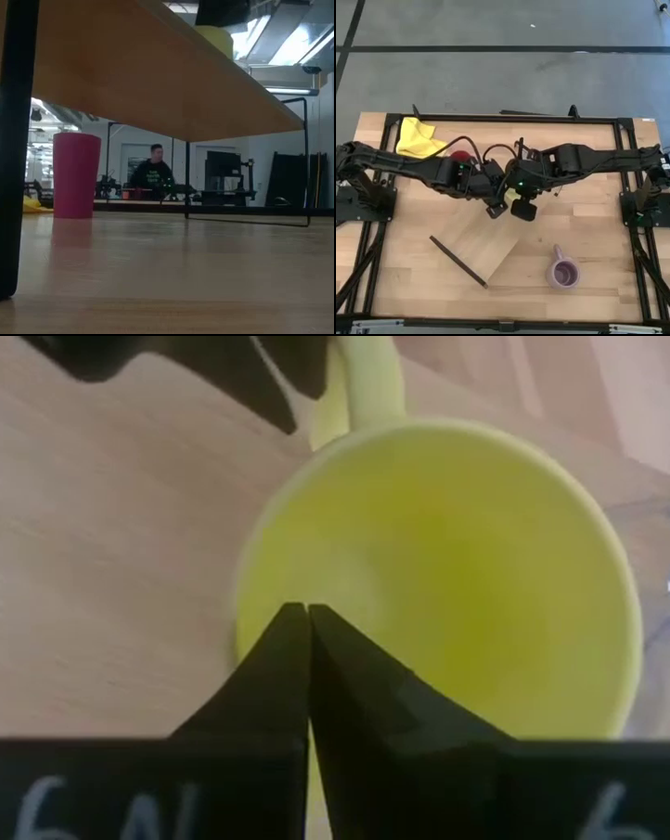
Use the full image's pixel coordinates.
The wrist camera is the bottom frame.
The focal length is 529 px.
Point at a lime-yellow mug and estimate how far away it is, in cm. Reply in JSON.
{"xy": [442, 595], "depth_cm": 14.8}
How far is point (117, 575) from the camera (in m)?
0.195
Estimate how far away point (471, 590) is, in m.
0.143
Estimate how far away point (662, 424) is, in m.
0.367
